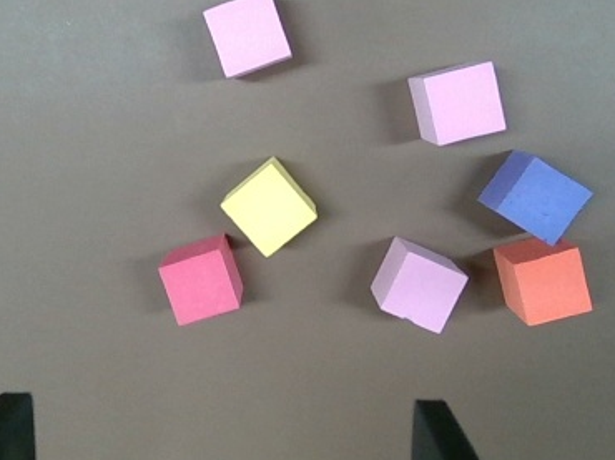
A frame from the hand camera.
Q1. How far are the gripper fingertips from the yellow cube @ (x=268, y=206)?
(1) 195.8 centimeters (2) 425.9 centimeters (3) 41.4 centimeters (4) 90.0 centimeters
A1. 3

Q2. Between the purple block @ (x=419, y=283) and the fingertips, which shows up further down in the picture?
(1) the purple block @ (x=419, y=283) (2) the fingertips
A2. 2

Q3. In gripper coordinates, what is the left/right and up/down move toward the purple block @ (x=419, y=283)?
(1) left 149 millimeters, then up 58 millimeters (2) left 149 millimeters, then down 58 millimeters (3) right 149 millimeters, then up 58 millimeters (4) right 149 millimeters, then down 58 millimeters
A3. 4

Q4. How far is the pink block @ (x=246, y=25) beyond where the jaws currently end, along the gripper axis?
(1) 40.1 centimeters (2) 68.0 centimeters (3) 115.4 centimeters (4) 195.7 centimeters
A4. 1

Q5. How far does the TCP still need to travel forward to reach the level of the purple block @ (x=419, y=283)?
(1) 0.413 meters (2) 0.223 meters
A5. 1

